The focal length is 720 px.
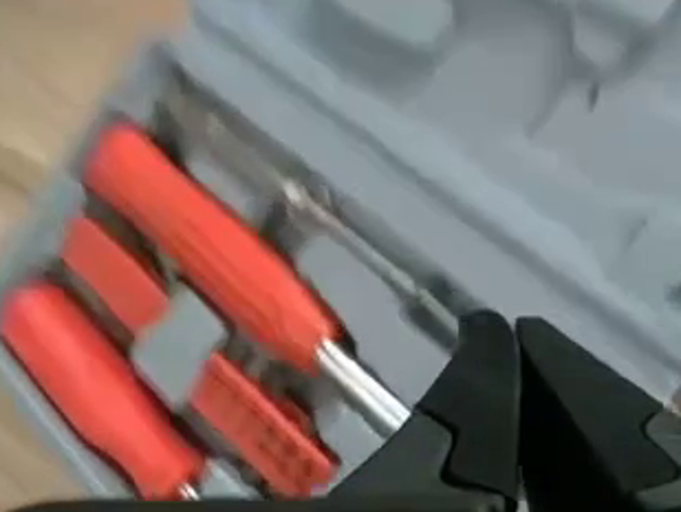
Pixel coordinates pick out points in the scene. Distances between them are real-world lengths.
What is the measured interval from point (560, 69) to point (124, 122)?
13.7 centimetres

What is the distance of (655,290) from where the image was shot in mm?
155

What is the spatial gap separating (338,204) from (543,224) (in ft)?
0.186

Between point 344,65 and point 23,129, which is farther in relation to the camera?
point 23,129

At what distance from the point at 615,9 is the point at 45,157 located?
0.211 meters

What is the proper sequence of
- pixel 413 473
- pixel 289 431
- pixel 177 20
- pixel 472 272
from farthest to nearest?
pixel 177 20 > pixel 289 431 > pixel 472 272 > pixel 413 473

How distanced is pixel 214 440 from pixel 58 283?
0.264 feet

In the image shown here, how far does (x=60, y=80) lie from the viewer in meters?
0.286

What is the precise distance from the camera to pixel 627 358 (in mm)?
148

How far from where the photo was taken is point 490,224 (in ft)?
0.555

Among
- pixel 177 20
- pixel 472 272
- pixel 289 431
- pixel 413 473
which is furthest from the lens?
pixel 177 20

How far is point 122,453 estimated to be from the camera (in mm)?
226

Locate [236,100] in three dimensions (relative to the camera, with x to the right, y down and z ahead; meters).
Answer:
(-0.029, -0.046, 0.215)

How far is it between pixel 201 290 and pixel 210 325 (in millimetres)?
11

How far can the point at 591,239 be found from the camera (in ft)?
0.544

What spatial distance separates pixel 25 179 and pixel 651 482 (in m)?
0.274

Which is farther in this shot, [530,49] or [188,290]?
[188,290]

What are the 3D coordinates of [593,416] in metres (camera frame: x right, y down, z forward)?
(0.025, 0.016, 0.070)

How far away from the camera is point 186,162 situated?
0.228 metres

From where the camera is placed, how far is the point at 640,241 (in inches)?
6.37

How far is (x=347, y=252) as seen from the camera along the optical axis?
19.5 centimetres

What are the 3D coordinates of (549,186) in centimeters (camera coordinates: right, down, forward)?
(5.3, -1.8, 17.6)
